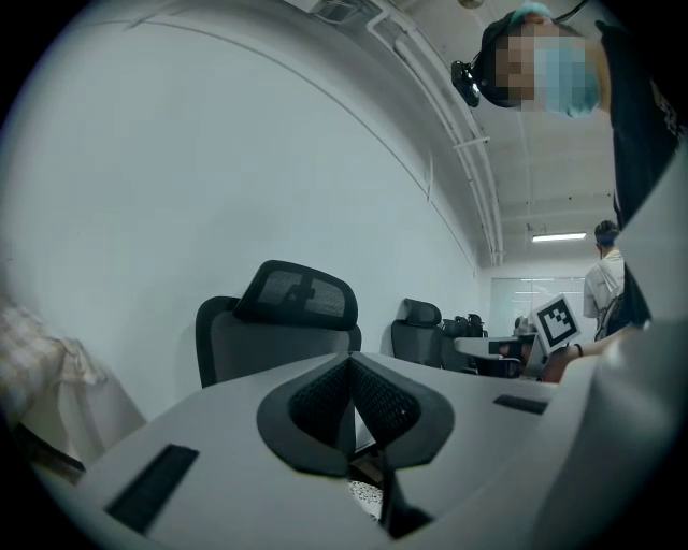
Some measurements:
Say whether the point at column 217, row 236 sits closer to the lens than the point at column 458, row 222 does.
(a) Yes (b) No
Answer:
a
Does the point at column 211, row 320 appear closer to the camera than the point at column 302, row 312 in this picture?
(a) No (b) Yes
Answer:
b
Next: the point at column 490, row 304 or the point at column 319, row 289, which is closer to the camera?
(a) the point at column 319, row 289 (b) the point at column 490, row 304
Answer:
a
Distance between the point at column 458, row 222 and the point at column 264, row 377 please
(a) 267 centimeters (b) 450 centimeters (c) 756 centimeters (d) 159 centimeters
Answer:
a
